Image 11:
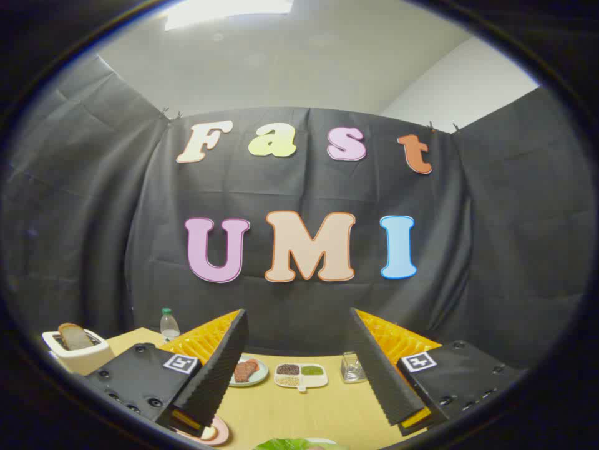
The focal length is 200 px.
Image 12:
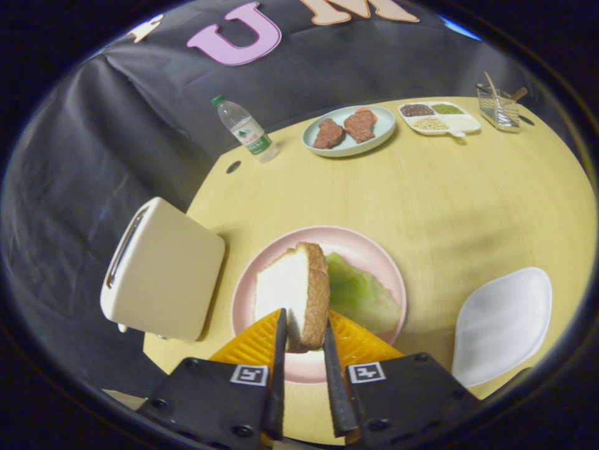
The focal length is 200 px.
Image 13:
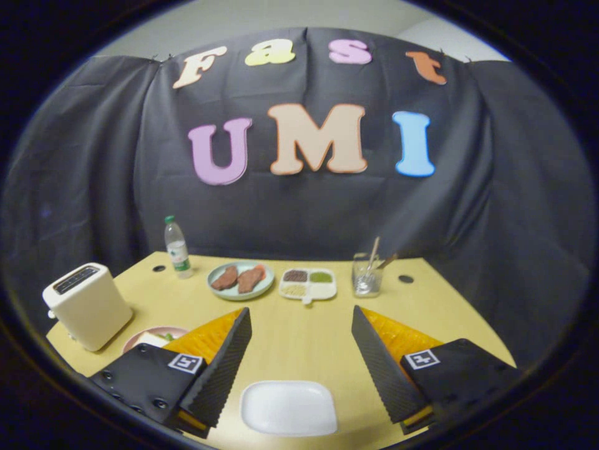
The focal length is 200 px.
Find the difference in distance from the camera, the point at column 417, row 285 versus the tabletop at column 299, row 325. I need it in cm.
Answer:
10.2
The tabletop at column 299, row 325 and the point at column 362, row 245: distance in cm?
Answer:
44.9
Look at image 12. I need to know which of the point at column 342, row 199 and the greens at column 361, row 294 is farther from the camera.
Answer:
point at column 342, row 199
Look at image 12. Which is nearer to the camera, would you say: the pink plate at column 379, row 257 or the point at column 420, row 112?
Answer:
pink plate at column 379, row 257
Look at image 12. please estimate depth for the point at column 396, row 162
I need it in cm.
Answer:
29.6
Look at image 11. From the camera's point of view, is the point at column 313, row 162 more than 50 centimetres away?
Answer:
yes
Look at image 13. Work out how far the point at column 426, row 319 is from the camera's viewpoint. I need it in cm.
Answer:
37.3
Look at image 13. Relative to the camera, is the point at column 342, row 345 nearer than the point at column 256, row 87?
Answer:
yes
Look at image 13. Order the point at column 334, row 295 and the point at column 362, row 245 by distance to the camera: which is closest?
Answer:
point at column 334, row 295
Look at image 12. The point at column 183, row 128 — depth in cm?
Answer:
61.6
